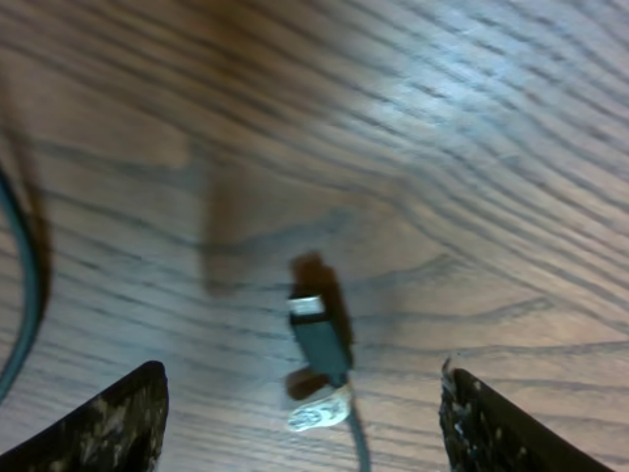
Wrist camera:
Operator: Compute the norm of the vector from the spot at pixel (295,397) to the spot at pixel (459,268). [inches] Use a full sentence.
Robot: Measured point to point, the spot at pixel (295,397) and the spot at pixel (459,268) are 2.4 inches apart.
Operator: Estimate the real-world distance between the spot at pixel (519,237) and the spot at pixel (408,39). [inches] Use a full sentence.
Robot: The spot at pixel (519,237) and the spot at pixel (408,39) sit about 2.2 inches from each other.
Operator: What's the z-distance of the spot at pixel (459,268) from the camera? [inches] Use a full sentence.
Robot: The range from the camera to the spot at pixel (459,268) is 4.3 inches.
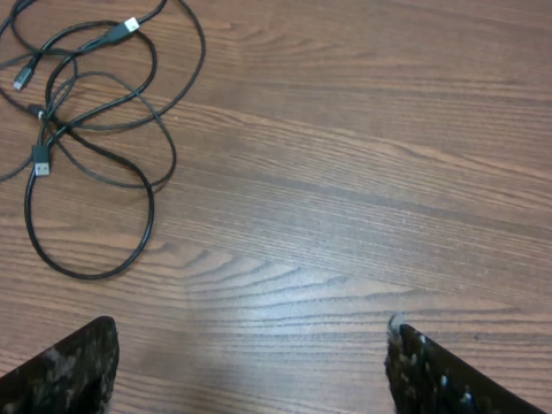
Operator: Compute the norm of the vector from the spot at pixel (122,81) to the spot at pixel (78,119). [inches] Use a full sentence.
Robot: Measured point to point, the spot at pixel (122,81) and the spot at pixel (78,119) are 2.6 inches apart.
Operator: Estimate the real-world distance between the spot at pixel (280,43) and the spot at pixel (251,219). [inches] Use a full sentence.
Robot: The spot at pixel (280,43) and the spot at pixel (251,219) sit about 9.0 inches from each other.
Operator: What's the z-distance of the spot at pixel (521,191) from the camera? [inches] Use a full sentence.
Robot: The range from the camera to the spot at pixel (521,191) is 17.0 inches.
